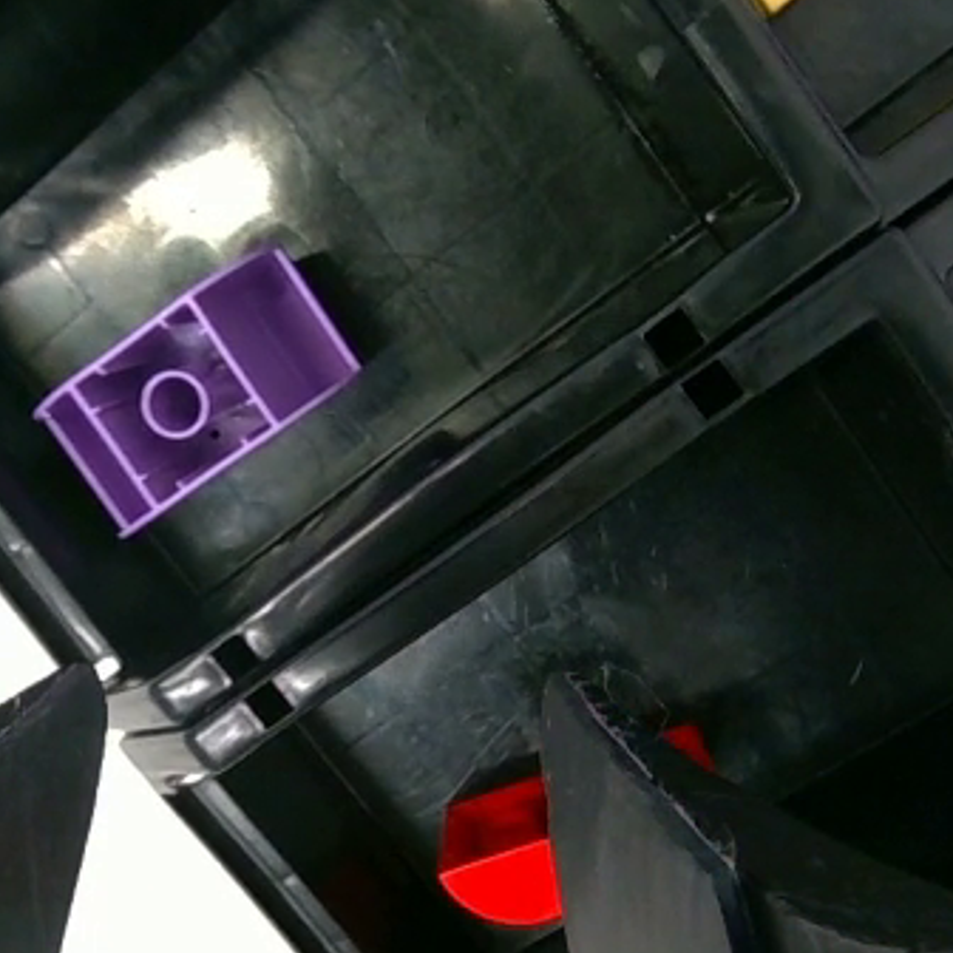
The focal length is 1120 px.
**Would someone who claims the purple brick seen at (242, 355) lies left of the image centre be mistaken?**
no

**Does moving the purple brick seen at (242, 355) to the image centre require increasing its x-coordinate?**
yes

